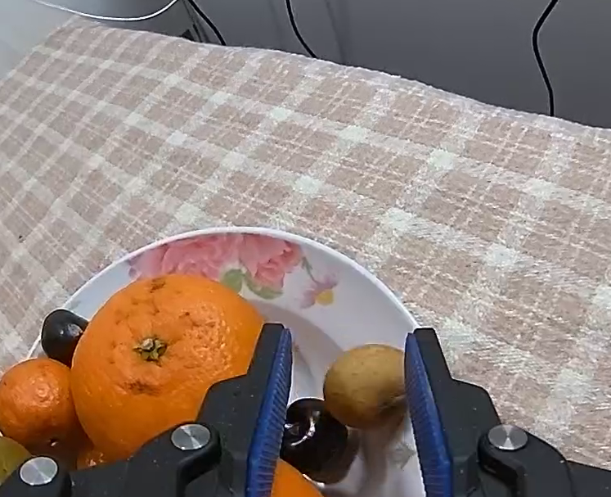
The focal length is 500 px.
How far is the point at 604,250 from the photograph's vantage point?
17.7 centimetres

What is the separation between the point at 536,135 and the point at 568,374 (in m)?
0.116

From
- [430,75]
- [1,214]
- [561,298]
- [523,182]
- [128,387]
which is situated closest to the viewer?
[128,387]

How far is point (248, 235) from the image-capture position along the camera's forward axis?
192 millimetres

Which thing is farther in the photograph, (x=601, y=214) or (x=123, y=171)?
(x=123, y=171)

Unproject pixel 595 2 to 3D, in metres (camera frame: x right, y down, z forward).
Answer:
(0.201, -0.170, 0.280)

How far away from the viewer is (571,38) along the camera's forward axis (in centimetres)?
31.8

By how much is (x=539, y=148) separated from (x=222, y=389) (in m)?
0.183

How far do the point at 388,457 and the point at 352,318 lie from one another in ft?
0.159

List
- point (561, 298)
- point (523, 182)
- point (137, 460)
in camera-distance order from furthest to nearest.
point (523, 182) → point (561, 298) → point (137, 460)

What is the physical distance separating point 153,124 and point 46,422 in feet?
0.676

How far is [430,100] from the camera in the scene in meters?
0.248

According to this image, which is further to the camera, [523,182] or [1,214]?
[1,214]

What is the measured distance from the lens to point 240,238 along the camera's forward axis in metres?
0.194

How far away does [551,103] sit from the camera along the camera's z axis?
0.379m

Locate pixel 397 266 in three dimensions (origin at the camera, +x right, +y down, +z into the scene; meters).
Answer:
(0.037, 0.007, 0.203)

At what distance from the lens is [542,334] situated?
0.557 ft

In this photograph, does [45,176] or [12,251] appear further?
[45,176]

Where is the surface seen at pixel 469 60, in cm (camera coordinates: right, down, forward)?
(14.3, -16.4, 40.2)

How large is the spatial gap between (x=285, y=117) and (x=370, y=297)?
141 mm

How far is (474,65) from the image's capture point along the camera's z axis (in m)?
0.403

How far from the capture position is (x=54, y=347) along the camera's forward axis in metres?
0.175

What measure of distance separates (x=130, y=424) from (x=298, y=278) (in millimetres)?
80
